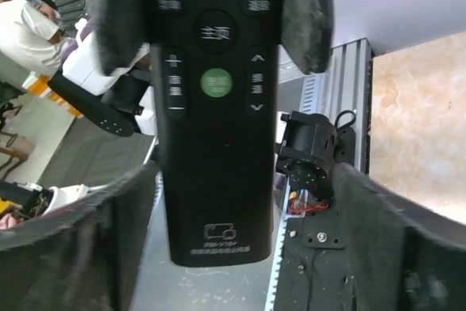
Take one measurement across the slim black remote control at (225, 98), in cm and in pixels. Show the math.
True size ≈ 3.8 cm
Opposite edges: (155, 98), (274, 98)
Size in the image = 274 - 155 = 119 px
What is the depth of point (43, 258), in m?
0.068
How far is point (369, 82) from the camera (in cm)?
62.4
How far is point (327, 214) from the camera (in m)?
0.501
